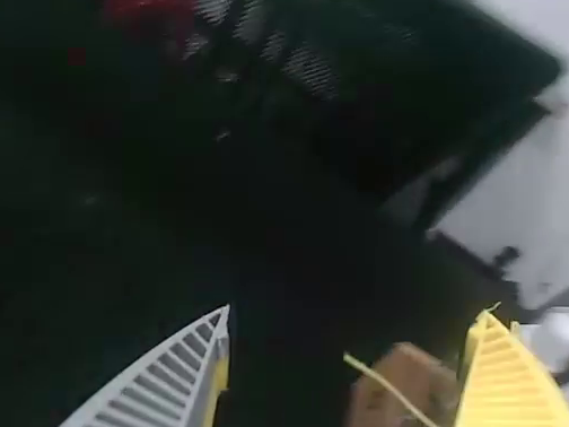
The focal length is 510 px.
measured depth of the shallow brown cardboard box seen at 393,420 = 252 mm
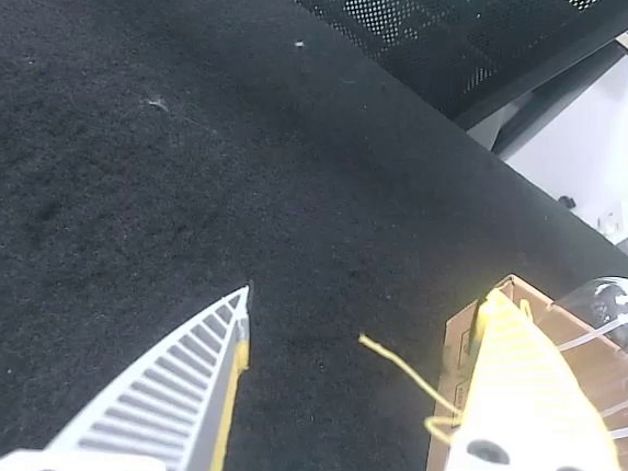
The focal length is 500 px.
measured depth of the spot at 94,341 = 188 mm
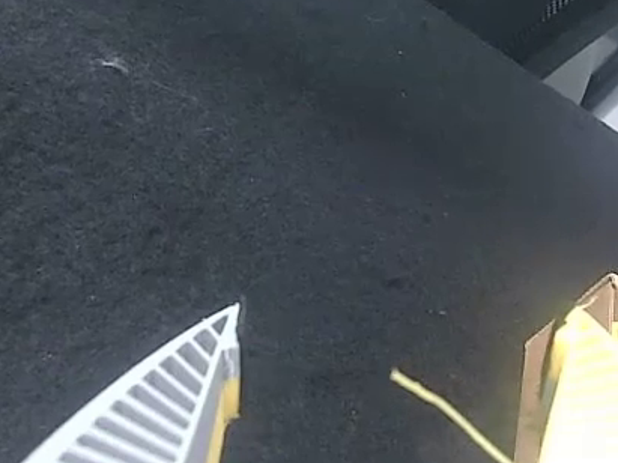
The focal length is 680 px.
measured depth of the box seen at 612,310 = 240 mm
